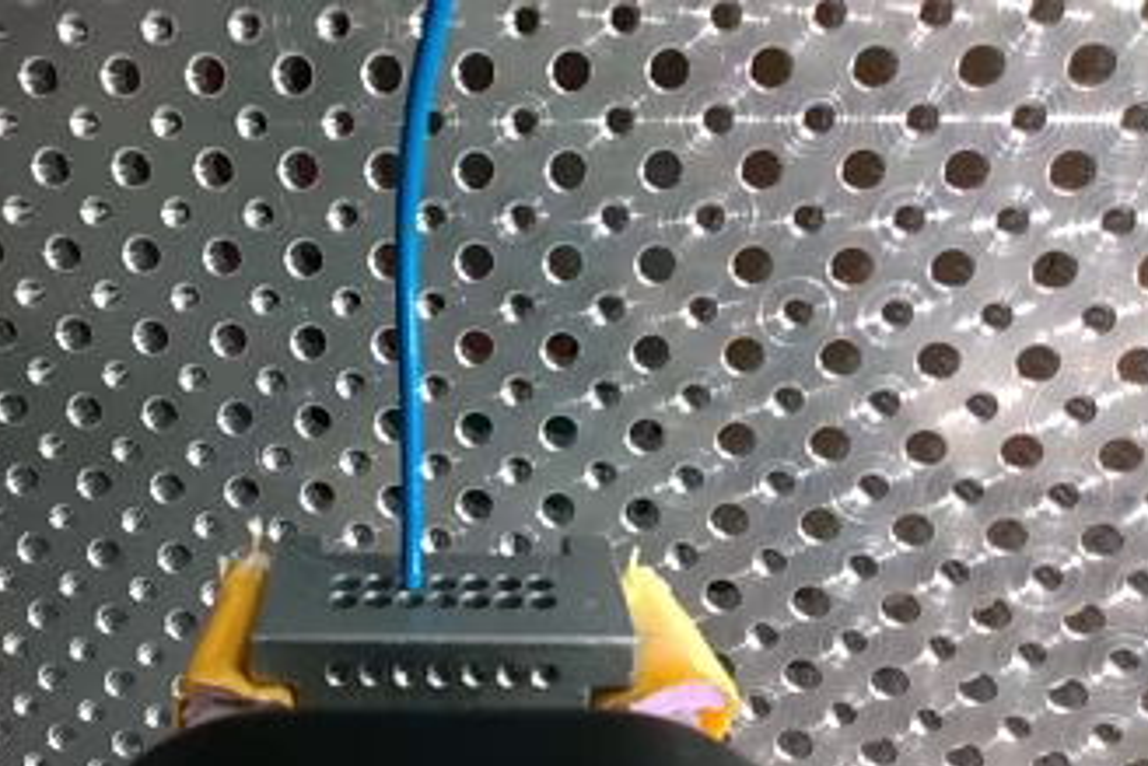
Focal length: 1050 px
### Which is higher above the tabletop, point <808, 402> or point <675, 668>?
Point <675, 668>.

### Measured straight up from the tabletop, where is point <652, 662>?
Approx. 13 cm.

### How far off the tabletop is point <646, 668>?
Approx. 13 cm.

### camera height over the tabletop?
Approx. 24 cm.

